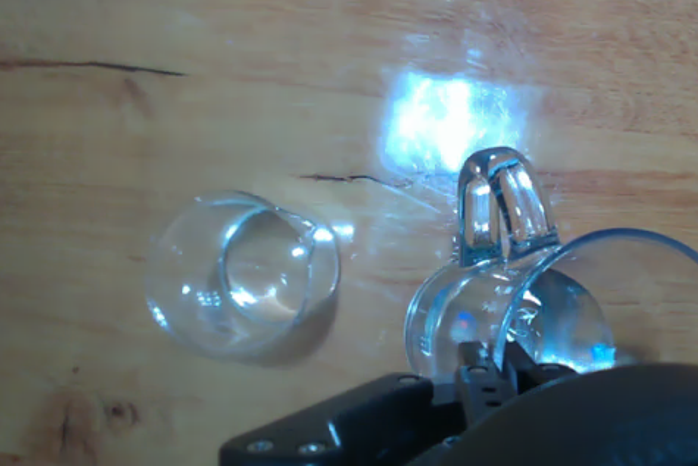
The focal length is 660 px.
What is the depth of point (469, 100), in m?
0.440
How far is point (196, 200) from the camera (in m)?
0.459
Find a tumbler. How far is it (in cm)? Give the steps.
Pixel: (241, 278)
Edge pixels: (148, 258), (336, 296)
Size in the image = sqrt((336 - 148)^2 + (296 - 258)^2) = 192 px
True size ≈ 13.4 cm
Distance from the camera = focal length * true size / size in the image = 660 * 13.4 / 192 = 46.1 cm
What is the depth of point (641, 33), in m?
0.429
